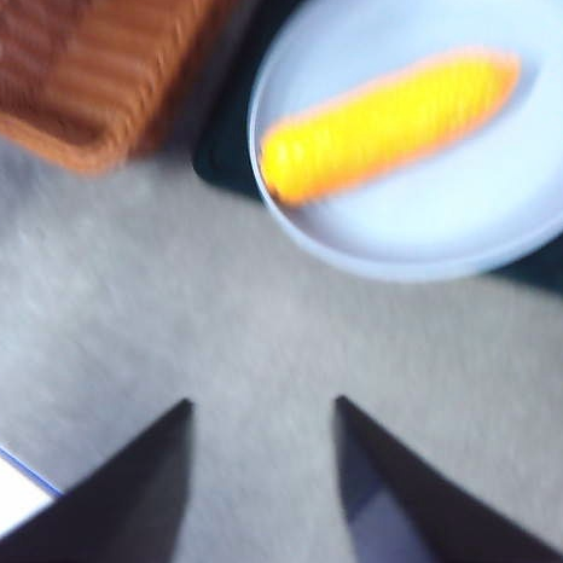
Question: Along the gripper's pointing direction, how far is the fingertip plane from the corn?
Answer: roughly 18.3 cm

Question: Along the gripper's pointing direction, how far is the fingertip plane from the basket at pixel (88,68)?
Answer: roughly 35.7 cm

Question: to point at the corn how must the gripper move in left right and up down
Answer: right: 6.5 cm, up: 4.9 cm

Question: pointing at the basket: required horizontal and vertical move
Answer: left: 13.5 cm, up: 7.4 cm

